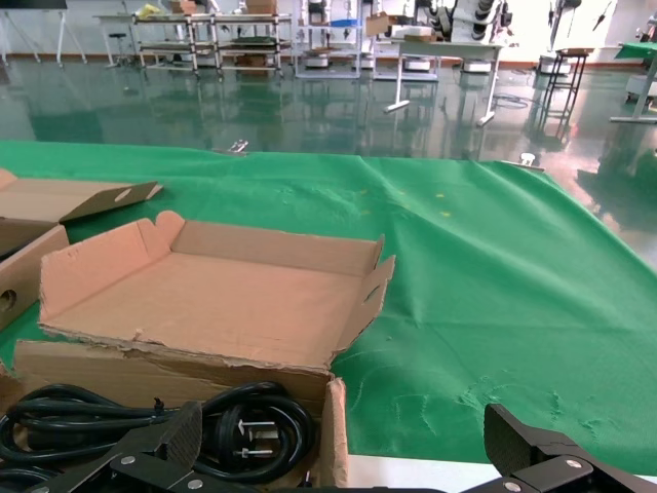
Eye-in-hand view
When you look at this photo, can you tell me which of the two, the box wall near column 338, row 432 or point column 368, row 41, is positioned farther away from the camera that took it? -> Probably point column 368, row 41.
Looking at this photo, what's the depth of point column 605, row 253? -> Depth: 44.6 cm.
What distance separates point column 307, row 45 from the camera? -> Approximately 453.1 cm.
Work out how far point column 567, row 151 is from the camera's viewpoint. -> I'd say 268.3 cm.
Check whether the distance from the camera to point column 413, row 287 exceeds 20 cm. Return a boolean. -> True
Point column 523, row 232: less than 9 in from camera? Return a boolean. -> False
